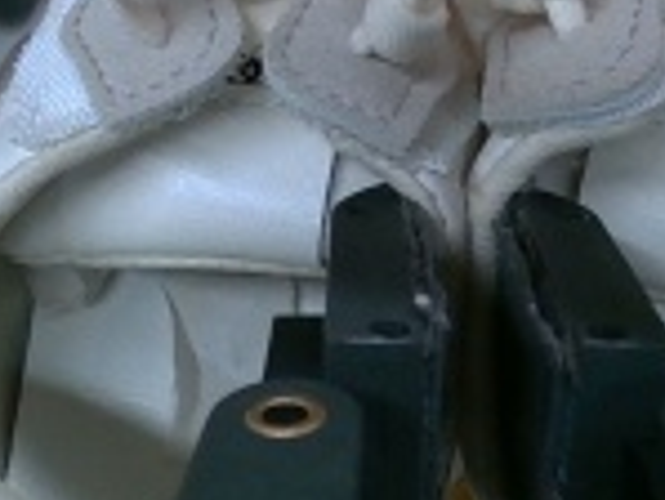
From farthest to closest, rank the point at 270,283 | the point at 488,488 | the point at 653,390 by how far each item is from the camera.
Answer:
the point at 270,283
the point at 488,488
the point at 653,390

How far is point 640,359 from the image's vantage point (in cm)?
7.6

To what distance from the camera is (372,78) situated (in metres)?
0.10

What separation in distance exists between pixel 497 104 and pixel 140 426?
6.7 centimetres

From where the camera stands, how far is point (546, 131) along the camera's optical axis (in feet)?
0.34

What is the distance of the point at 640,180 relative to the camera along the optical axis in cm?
11.1

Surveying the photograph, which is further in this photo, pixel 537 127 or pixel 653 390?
pixel 537 127

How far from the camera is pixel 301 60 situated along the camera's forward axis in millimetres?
103

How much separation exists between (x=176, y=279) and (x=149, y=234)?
0.01 meters

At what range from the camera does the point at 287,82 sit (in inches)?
3.97

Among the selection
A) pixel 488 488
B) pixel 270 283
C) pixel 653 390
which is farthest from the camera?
pixel 270 283

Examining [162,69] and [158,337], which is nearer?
[162,69]

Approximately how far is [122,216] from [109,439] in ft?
0.13

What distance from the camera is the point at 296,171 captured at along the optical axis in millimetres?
110

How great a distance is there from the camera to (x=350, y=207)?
102 millimetres

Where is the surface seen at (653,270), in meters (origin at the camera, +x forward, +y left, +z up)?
(0.109, -0.037, -0.002)

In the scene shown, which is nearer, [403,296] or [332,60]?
[403,296]

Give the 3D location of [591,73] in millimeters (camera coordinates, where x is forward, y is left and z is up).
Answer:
(102, -28, 19)

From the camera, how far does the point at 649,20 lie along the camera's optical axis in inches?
4.09

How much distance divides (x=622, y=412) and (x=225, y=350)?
0.199 ft

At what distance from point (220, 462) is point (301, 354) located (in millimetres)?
21

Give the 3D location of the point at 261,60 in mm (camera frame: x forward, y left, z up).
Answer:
(108, 8, 21)

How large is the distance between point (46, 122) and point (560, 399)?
0.06 m
